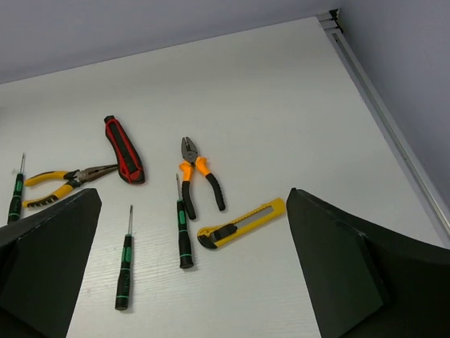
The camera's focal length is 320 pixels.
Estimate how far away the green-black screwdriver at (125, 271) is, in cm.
43.9
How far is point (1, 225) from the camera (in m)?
0.50
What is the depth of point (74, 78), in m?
0.68
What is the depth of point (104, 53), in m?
0.69
